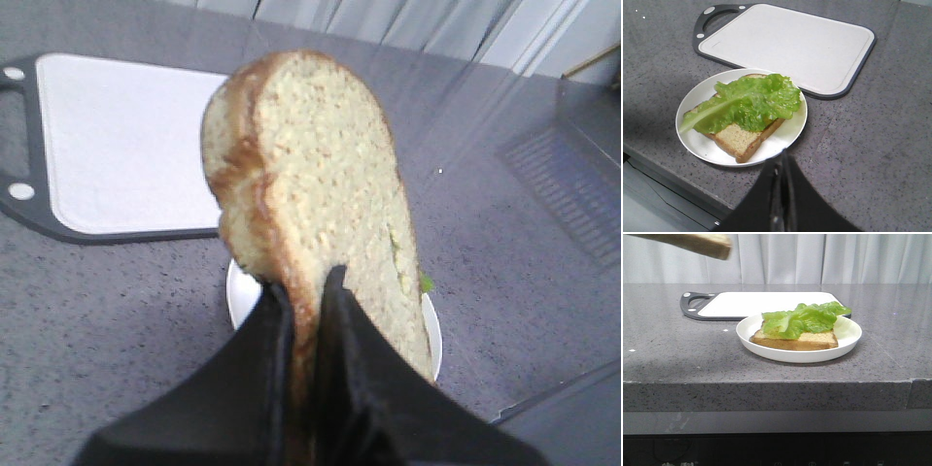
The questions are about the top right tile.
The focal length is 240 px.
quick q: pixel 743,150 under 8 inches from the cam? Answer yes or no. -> no
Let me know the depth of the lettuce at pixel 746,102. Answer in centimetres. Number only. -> 31.7
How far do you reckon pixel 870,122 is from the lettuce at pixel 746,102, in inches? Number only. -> 7.1
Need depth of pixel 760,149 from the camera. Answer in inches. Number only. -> 12.1
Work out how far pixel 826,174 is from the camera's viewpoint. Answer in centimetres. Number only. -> 29.0
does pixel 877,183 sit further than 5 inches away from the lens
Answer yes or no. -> yes
